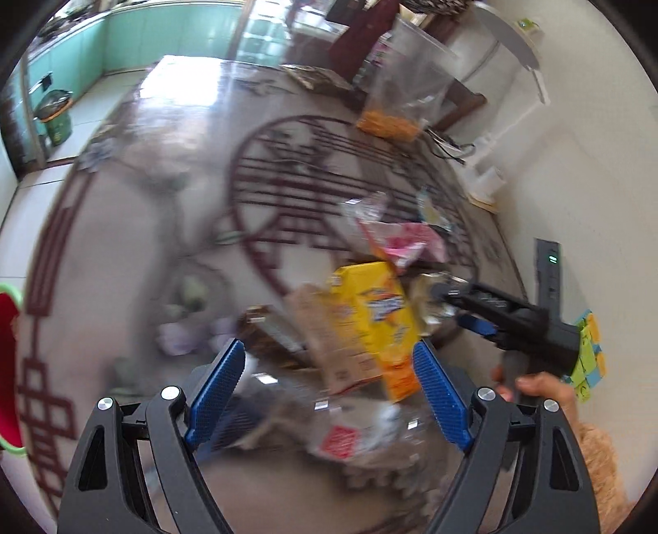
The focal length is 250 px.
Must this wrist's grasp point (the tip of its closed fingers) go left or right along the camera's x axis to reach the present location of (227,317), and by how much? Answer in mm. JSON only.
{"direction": "left", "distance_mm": 87}

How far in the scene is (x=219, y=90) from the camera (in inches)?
12.91

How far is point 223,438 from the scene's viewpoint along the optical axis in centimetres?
15.8

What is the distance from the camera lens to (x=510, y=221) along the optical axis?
54.4 centimetres

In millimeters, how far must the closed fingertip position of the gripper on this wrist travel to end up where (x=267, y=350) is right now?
63

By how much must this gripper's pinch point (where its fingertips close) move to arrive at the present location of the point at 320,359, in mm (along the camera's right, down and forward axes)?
(-6, 23, 39)

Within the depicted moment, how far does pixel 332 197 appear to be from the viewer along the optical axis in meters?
0.316

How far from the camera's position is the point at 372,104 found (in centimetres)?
39.9

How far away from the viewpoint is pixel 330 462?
0.596 ft

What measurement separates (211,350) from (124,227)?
151mm

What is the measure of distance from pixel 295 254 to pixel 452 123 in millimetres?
775

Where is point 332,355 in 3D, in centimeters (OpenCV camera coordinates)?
(0.2, 5.4, 16.8)

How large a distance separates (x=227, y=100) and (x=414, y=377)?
18.71 inches

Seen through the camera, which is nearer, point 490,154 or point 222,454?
point 222,454

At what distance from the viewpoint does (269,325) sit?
16.8 cm

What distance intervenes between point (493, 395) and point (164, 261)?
0.248 metres

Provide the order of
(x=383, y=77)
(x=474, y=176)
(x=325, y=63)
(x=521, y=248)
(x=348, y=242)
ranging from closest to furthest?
(x=348, y=242) < (x=383, y=77) < (x=521, y=248) < (x=474, y=176) < (x=325, y=63)

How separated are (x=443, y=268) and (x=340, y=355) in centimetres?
26.0

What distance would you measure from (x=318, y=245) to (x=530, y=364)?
245 millimetres

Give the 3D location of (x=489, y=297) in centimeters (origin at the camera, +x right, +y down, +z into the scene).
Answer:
(13.8, 1.8, 18.7)

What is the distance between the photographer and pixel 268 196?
0.273m

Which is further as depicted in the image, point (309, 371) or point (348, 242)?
point (348, 242)

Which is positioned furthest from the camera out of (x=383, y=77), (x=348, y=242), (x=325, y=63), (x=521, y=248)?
(x=325, y=63)

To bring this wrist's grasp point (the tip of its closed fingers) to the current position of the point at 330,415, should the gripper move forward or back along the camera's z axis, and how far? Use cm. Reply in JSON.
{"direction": "forward", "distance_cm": 2.5}

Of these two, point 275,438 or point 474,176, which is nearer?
point 275,438

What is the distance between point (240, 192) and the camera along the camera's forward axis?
25.9 cm

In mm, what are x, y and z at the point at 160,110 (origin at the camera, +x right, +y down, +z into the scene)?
(-258, -254, 257)
